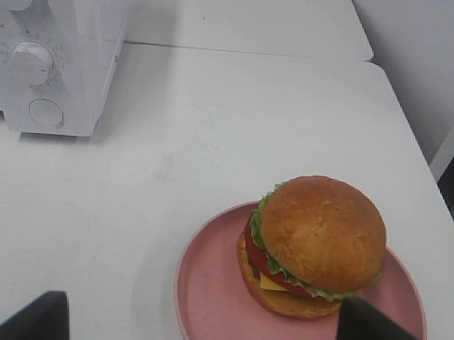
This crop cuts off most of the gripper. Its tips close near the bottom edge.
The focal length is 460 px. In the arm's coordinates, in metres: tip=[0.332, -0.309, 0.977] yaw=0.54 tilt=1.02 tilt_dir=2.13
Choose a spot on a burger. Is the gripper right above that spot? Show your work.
Burger: pixel (320, 243)
Going straight down, the gripper lands: below the picture
Offset right in the picture ≈ 0.079 m
Offset up in the picture ≈ 0.128 m
Picture right, in the arm's axes = (cos(yaw), sin(yaw)) = (cos(0.54), sin(0.54)) = (0.858, 0.514)
Picture up, in the arm's axes = (-sin(yaw), cos(yaw)) = (-0.514, 0.858)
Move = offset right · picture right + offset up · picture up = 0.079 · (0.858, 0.514) + 0.128 · (-0.514, 0.858) = (0.002, 0.150) m
New position = tip + move = (0.332, -0.309) + (0.002, 0.150) = (0.334, -0.159) m
Length of the move = √(0.002² + 0.150²) = 0.150 m
Lined up (within 0.02 m)? 0.150 ≥ 0.02, so no
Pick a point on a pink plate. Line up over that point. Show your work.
Pink plate: pixel (227, 325)
Going straight down, the gripper lands: below the picture
Offset right in the picture ≈ 0.016 m
Offset up in the picture ≈ 0.100 m
Picture right, in the arm's axes = (cos(yaw), sin(yaw)) = (cos(0.54), sin(0.54)) = (0.858, 0.514)
Picture up, in the arm's axes = (-sin(yaw), cos(yaw)) = (-0.514, 0.858)
Move = offset right · picture right + offset up · picture up = 0.016 · (0.858, 0.514) + 0.100 · (-0.514, 0.858) = (-0.038, 0.094) m
New position = tip + move = (0.332, -0.309) + (-0.038, 0.094) = (0.294, -0.215) m
Length of the move = √((-0.038)² + 0.094²) = 0.101 m
Lined up before moving (within 0.02 m)? 0.101 ≥ 0.02, so no
